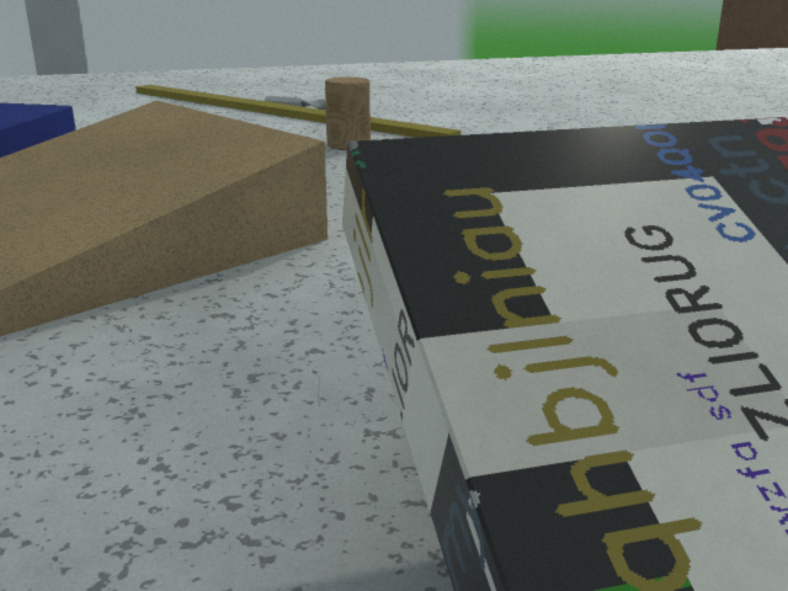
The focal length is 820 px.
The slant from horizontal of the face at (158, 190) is 11 degrees.
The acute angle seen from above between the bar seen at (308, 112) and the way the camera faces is 53 degrees.
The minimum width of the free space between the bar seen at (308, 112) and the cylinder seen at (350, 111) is 28 mm.
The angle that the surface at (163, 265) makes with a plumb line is 0 degrees.
